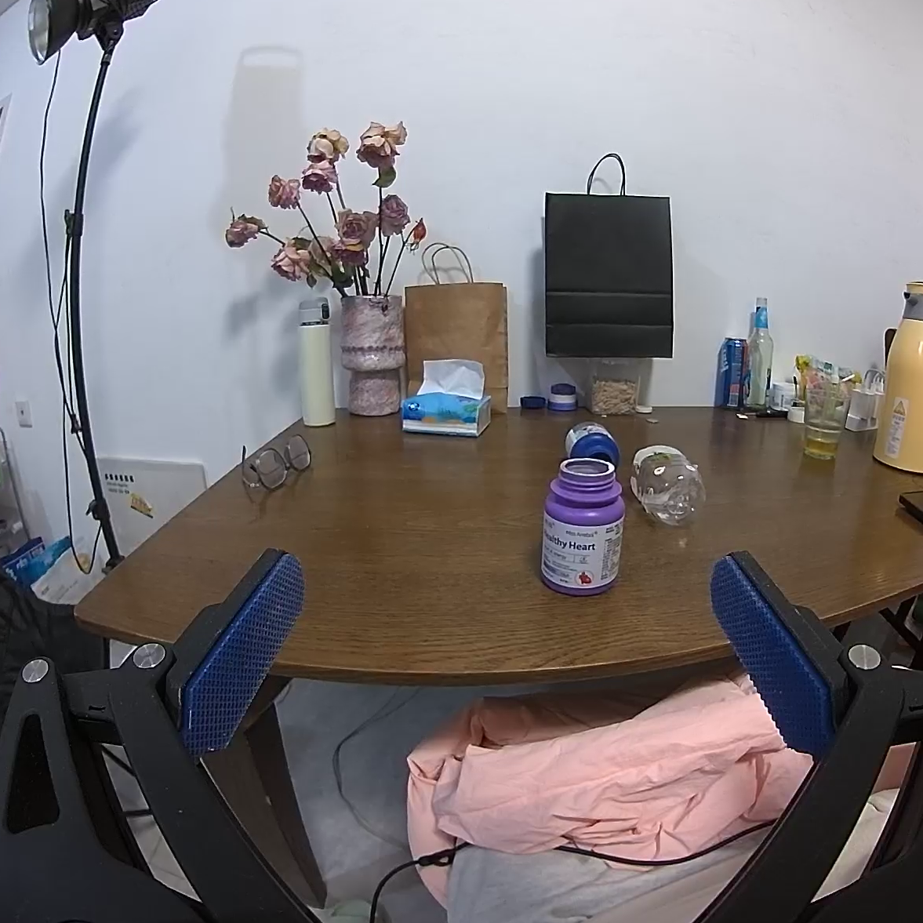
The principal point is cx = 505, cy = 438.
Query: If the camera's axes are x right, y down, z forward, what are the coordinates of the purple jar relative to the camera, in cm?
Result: 5.9, 7.0, 34.5
